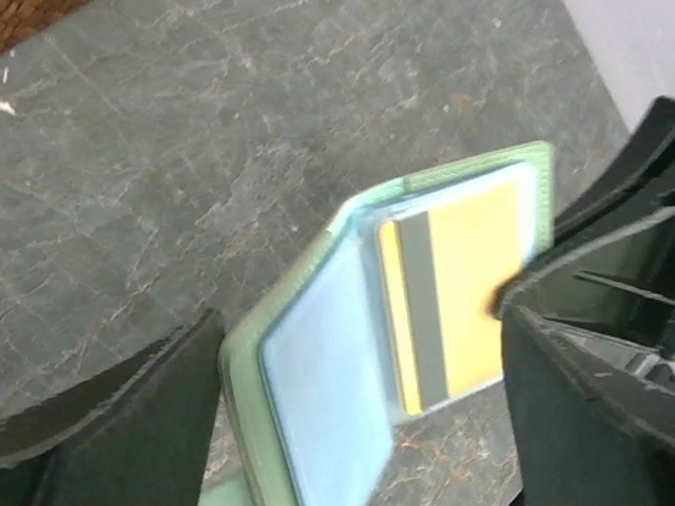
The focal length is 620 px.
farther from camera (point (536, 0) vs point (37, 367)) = point (536, 0)
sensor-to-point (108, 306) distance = 11.7 in
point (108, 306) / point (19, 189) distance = 2.6 in
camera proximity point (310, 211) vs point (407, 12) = point (310, 211)
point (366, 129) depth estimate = 17.0 in
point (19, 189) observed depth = 11.5 in
